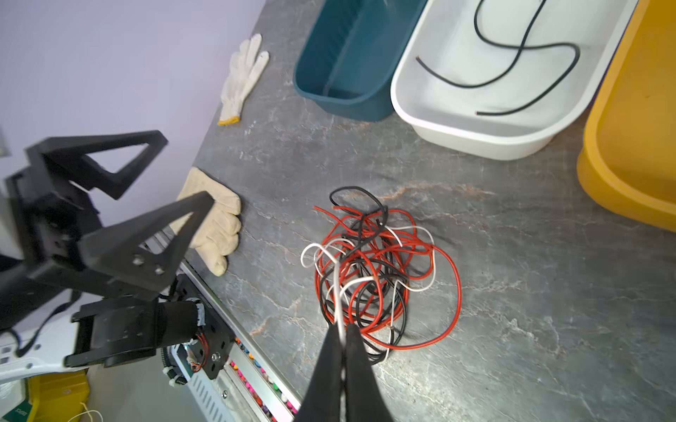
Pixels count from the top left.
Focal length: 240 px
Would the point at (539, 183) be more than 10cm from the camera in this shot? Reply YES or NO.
YES
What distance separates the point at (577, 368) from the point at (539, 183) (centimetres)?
14.7cm
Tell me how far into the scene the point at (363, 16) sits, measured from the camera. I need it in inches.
15.4in
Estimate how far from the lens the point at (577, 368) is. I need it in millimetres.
187mm
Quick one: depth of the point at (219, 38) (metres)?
0.577m
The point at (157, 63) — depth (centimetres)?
50.3cm
